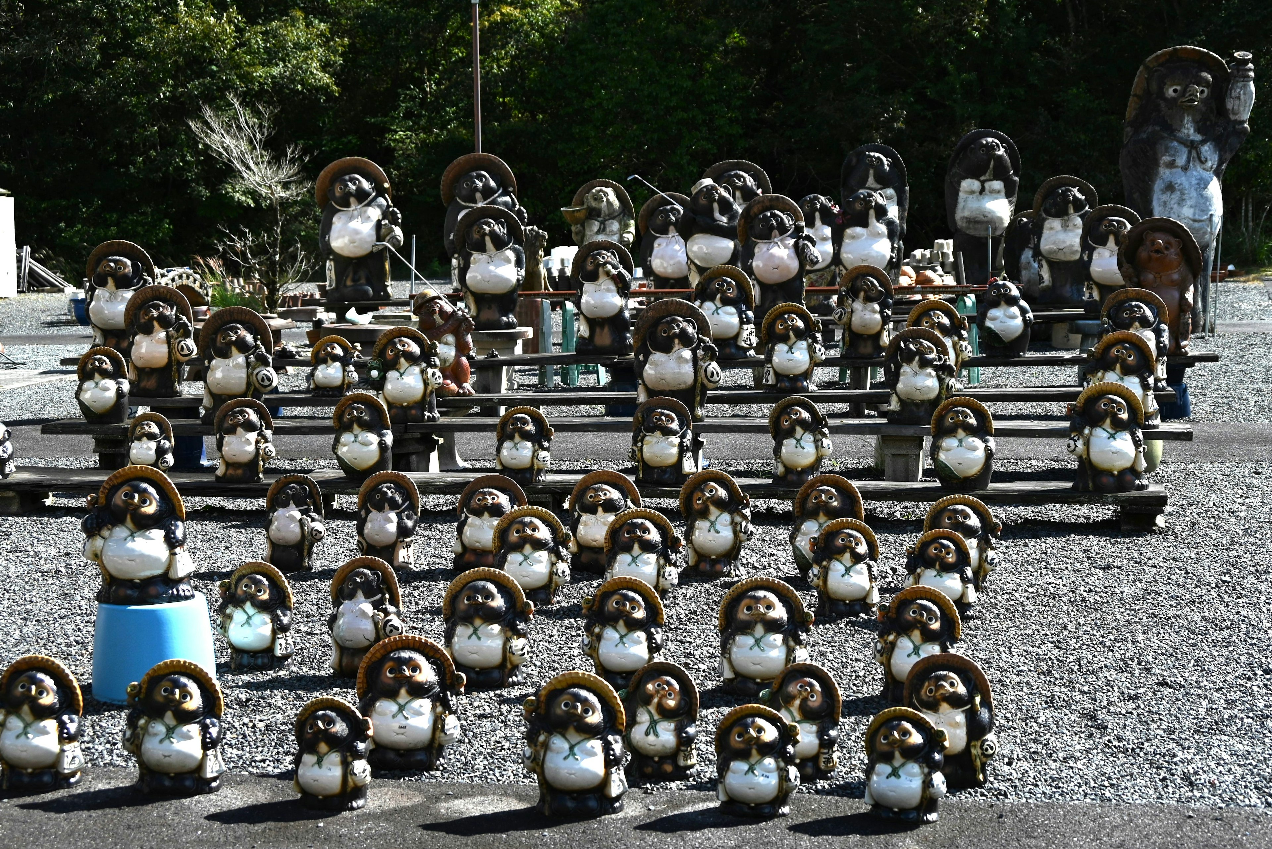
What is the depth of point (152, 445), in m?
8.156
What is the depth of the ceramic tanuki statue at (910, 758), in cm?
418.4
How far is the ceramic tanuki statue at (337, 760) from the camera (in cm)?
431.2
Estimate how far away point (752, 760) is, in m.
4.215
